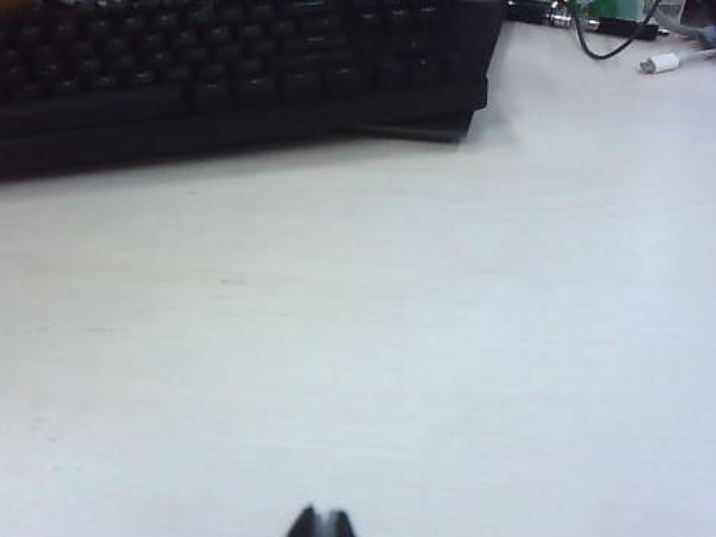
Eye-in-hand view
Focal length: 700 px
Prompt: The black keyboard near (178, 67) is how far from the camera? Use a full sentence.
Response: The camera sees the black keyboard near (178, 67) at a depth of 39.0 cm.

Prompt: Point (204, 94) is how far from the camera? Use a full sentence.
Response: The camera sees point (204, 94) at a depth of 37.2 cm.

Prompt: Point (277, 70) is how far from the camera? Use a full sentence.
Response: The camera sees point (277, 70) at a depth of 39.1 cm.

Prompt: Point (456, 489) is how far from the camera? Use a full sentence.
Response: The camera sees point (456, 489) at a depth of 23.6 cm.

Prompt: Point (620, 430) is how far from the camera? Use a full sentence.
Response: The camera sees point (620, 430) at a depth of 25.1 cm.

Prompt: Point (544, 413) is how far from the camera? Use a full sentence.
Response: The camera sees point (544, 413) at a depth of 25.8 cm.

